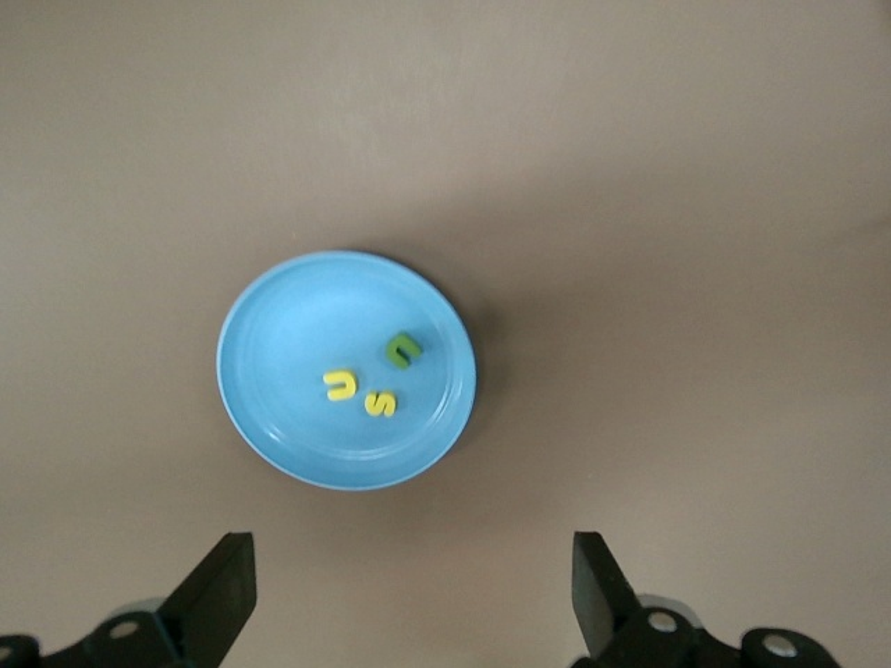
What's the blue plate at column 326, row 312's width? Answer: Approx. 0.197 m.
